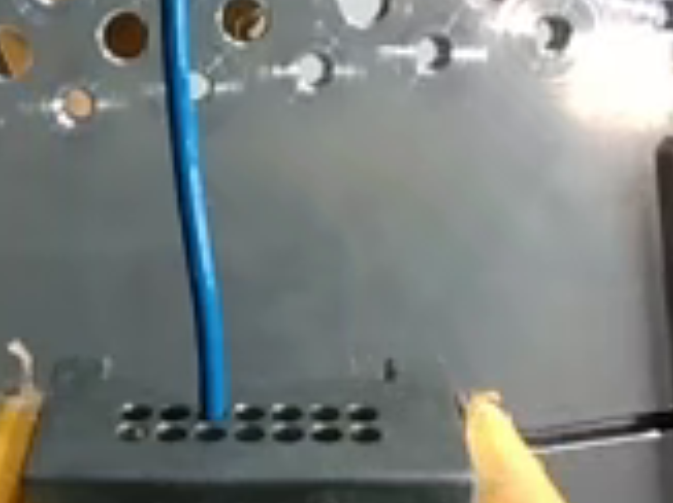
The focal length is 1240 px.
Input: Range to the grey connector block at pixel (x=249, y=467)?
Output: Depth: 4.3 in.
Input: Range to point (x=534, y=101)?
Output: Depth: 8.4 in.
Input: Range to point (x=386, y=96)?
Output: Depth: 8.3 in.
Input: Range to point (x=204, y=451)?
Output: Depth: 4.4 in.
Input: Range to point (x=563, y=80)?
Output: Depth: 8.4 in.
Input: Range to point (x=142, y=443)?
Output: Depth: 4.4 in.
